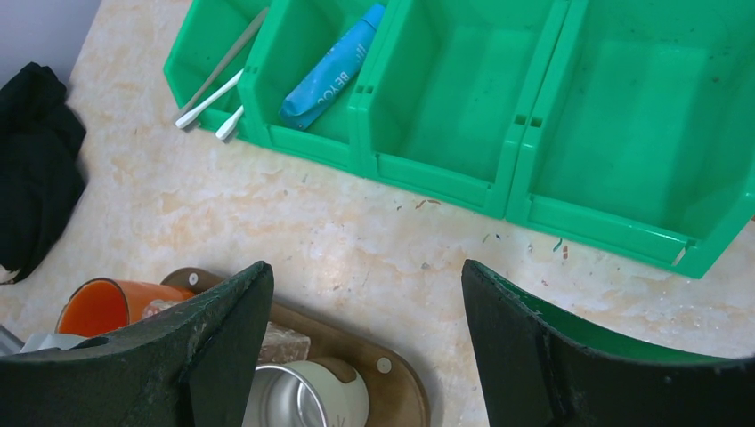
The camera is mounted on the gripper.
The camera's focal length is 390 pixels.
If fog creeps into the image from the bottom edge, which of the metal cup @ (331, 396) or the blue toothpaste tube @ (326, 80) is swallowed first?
the metal cup

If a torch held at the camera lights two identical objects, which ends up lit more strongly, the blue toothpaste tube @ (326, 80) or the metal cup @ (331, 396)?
the metal cup

